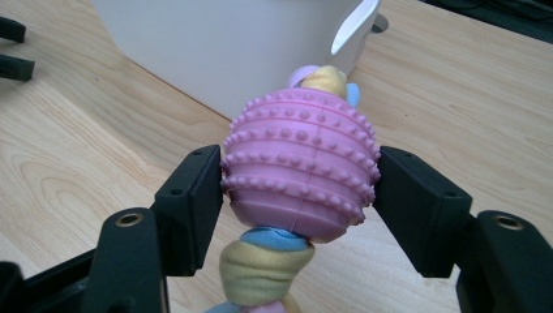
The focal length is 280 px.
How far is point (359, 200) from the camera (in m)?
0.078
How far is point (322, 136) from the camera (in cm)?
7.3
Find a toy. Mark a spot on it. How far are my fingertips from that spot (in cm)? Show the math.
Where the fingertips would meet: pixel (298, 172), depth ≈ 11.2 cm
Toy: pixel (298, 163), depth ≈ 7.0 cm
Ahead = object depth − fingertip depth = 7.0 − 11.2 = -4.2 cm
Right of the fingertips ≈ -0.3 cm
Down from the fingertips ≈ -0.5 cm
Distance = √(ahead² + right² + down²) = √((-4.2)² + (-0.3)² + (-0.5)²) = 4.2 cm
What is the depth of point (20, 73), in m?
0.292
